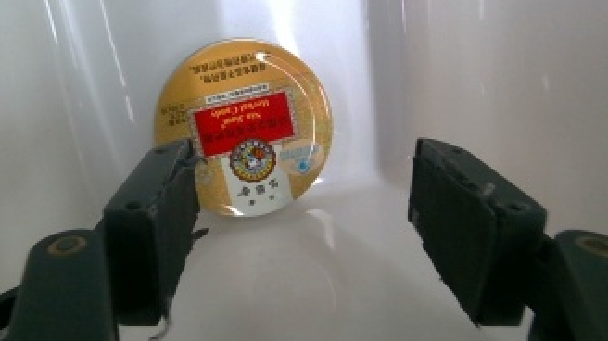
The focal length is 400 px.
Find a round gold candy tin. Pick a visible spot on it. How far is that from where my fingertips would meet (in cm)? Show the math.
Where the fingertips would meet: at (303, 169), depth ≈ 11.2 cm
Round gold candy tin: at (243, 97), depth ≈ 15.3 cm
Ahead = object depth - fingertip depth = 15.3 - 11.2 = 4.1 cm
Right of the fingertips ≈ -1.9 cm
Down from the fingertips ≈ -2.5 cm
Total distance = √(ahead² + right² + down²) = √(4.1² + (-1.9)² + (-2.5)²) = 5.2 cm
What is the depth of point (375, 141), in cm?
19.0
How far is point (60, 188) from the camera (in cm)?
17.2
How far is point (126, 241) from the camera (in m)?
0.07
